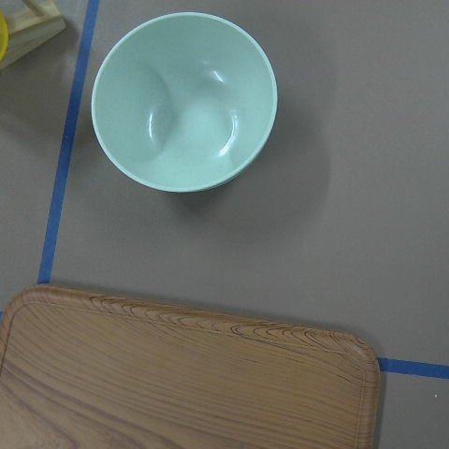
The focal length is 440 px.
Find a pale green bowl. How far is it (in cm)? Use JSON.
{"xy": [183, 100], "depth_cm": 36.3}
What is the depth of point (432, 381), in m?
0.331
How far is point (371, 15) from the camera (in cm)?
37.8
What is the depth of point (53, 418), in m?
0.332
